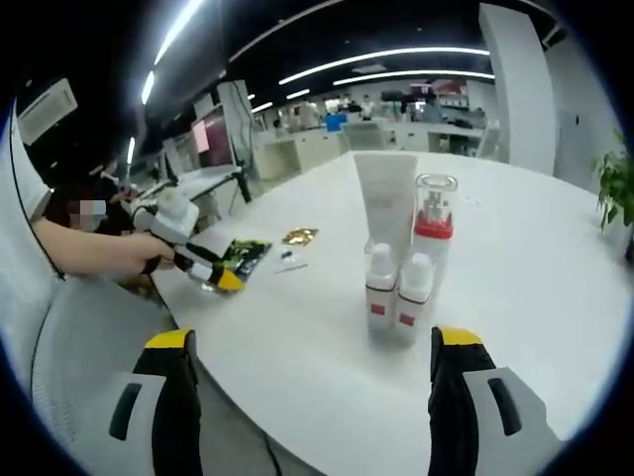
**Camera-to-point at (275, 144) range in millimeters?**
3312

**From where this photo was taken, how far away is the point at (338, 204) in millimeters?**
557

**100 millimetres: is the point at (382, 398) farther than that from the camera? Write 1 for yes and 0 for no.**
1

